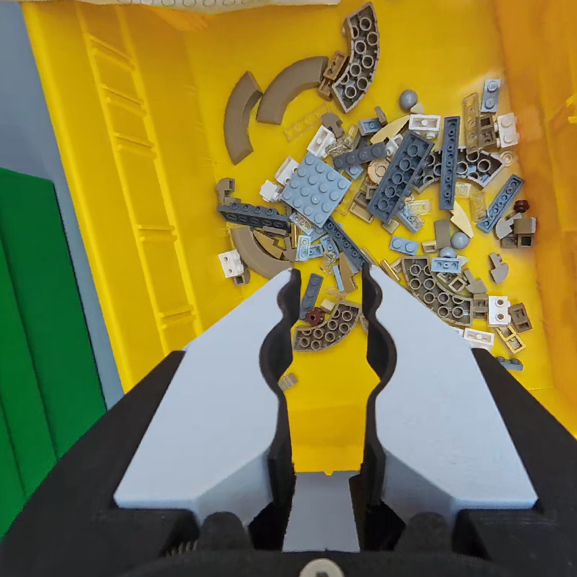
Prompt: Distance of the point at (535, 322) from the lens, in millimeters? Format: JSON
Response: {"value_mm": 207}

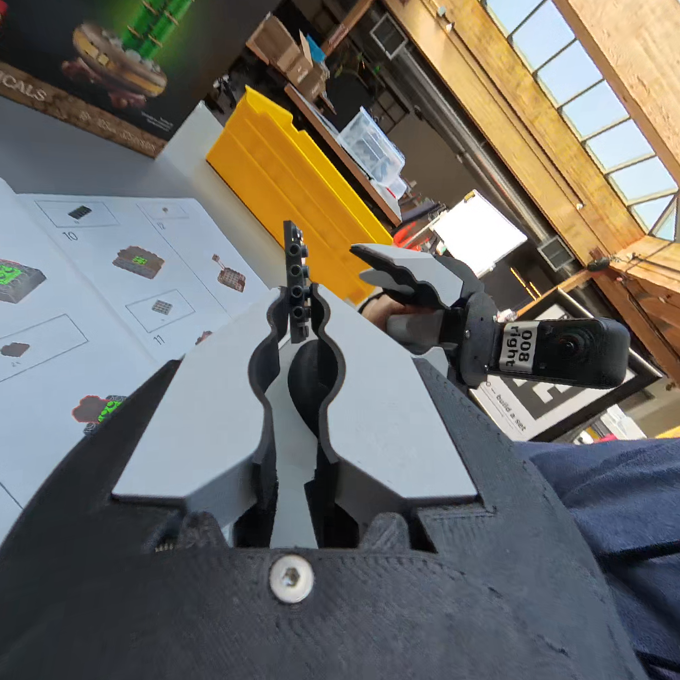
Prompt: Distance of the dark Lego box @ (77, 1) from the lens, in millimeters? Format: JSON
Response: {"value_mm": 209}

